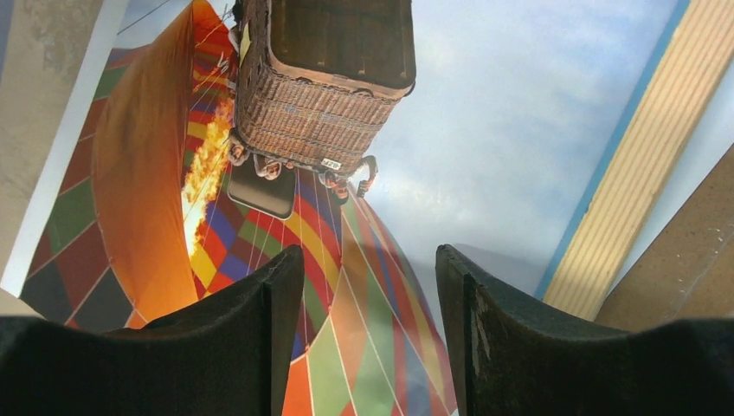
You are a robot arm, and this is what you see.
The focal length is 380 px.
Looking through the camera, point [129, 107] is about 22.1 cm away.
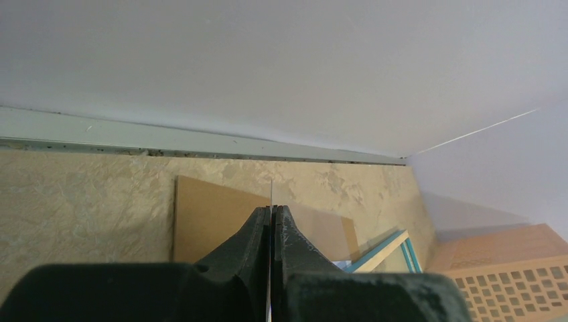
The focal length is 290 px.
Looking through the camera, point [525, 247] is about 63.8 cm away.
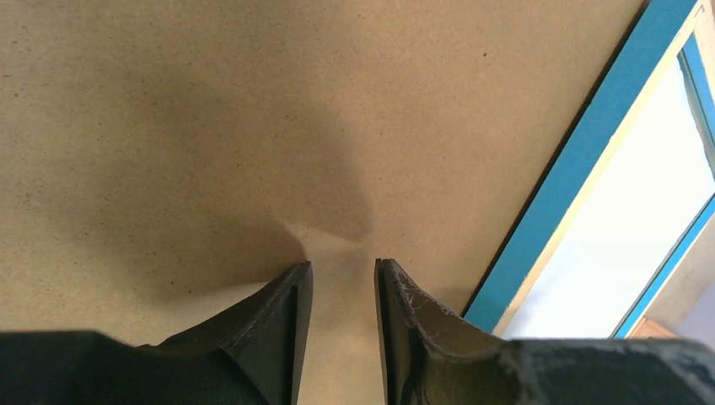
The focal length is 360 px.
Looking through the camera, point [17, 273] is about 9.9 cm away.
